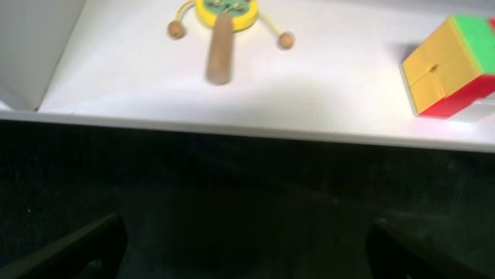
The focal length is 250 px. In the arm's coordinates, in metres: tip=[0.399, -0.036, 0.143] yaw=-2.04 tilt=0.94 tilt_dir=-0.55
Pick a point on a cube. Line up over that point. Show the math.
Cube: at (452, 66)
Where the gripper would land: (228, 242)
Gap right in the image ≈ 0.127 m
Gap up in the image ≈ 0.097 m
Image right, in the arm's axes = (cos(yaw), sin(yaw)) = (cos(-2.04), sin(-2.04)) = (-0.452, -0.892)
Image up, in the arm's axes = (-sin(yaw), cos(yaw)) = (0.892, -0.452)
Move = gap right × image right + gap up × image up = 0.127 × (-0.452, -0.892) + 0.097 × (0.892, -0.452) = (0.029, -0.157) m
New position = tip + move = (0.399, -0.036) + (0.029, -0.157) = (0.428, -0.193) m
Distance to move = √(0.029² + (-0.157)²) = 0.160 m
Lined up to begin with (within 0.02 m)? 0.160 ≥ 0.02, so no
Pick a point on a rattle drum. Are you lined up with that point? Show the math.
Rattle drum: at (220, 31)
Where the gripper would land: (228, 242)
Gap right in the image ≈ -0.019 m
Gap up in the image ≈ 0.139 m
Image right, in the arm's axes = (cos(yaw), sin(yaw)) = (cos(-2.04), sin(-2.04)) = (-0.452, -0.892)
Image up, in the arm's axes = (-sin(yaw), cos(yaw)) = (0.892, -0.452)
Move = gap right × image right + gap up × image up = -0.019 × (-0.452, -0.892) + 0.139 × (0.892, -0.452) = (0.133, -0.046) m
New position = tip + move = (0.399, -0.036) + (0.133, -0.046) = (0.532, -0.082) m
Distance to move = √(0.133² + (-0.046)²) = 0.141 m
Lined up (within 0.02 m)? 0.141 ≥ 0.02, so no
